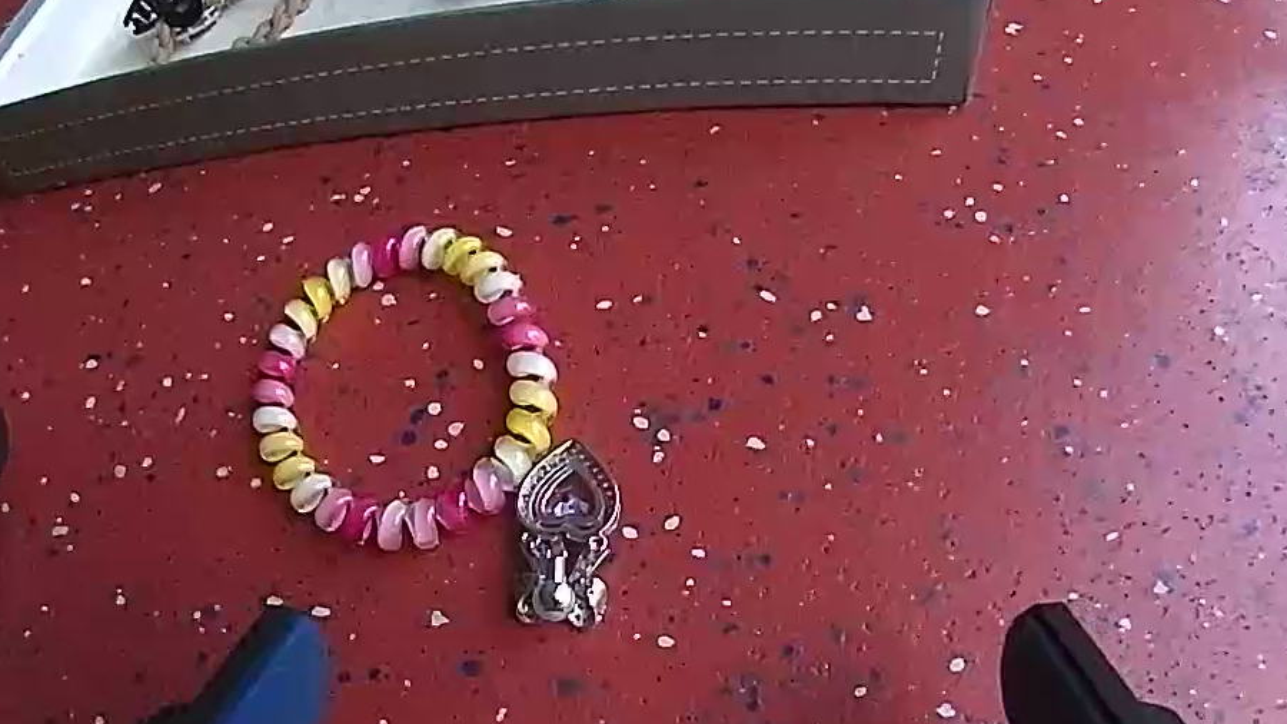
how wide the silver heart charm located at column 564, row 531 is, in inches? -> 0.7 in.
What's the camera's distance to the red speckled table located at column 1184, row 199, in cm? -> 18.3 cm.
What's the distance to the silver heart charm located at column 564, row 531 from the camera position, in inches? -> 5.8 in.
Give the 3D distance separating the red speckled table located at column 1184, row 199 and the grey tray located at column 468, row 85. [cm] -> 17.4 cm.
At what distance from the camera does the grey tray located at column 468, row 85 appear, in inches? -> 7.8 in.
